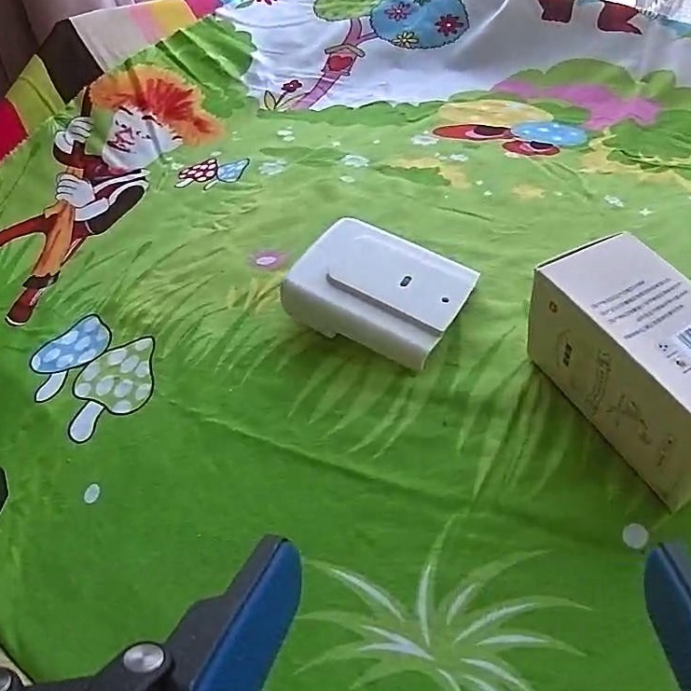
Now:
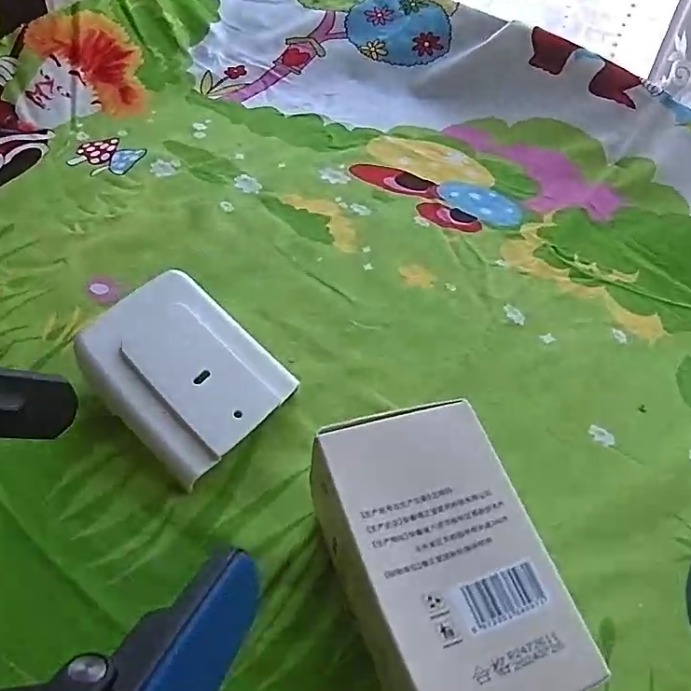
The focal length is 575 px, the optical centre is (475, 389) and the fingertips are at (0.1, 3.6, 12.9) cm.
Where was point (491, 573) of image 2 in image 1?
out of view
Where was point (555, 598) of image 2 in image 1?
out of view
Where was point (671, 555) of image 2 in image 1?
out of view
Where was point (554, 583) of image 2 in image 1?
out of view
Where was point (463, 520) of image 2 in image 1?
[660, 297]
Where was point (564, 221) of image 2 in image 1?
[620, 131]
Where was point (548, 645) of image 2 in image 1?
out of view
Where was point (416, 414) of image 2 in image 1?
[599, 245]
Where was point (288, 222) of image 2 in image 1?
[406, 178]
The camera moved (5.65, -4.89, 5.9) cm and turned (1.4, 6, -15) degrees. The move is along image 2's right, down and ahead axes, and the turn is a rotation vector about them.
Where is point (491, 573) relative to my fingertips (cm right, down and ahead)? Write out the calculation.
In image 1: out of view, so can't triangulate
Depth by eye ≈ 14.6 cm
Right of the camera ≈ 0.4 cm
Down from the camera ≈ 4.9 cm
From the fingertips = (right, down, depth) − fingertips = (0.4, 4.9, 14.6) − (0.1, 3.6, 12.9) = (0.3, 1.3, 1.7) cm
Between the fingers? maybe
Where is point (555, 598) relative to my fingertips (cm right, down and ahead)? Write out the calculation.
In image 1: out of view, so can't triangulate
Depth by eye ≈ 14.5 cm
Right of the camera ≈ 2.1 cm
Down from the camera ≈ 5.6 cm
From the fingertips = (right, down, depth) − fingertips = (2.1, 5.6, 14.5) − (0.1, 3.6, 12.9) = (2.0, 2.0, 1.6) cm
Between the fingers? no
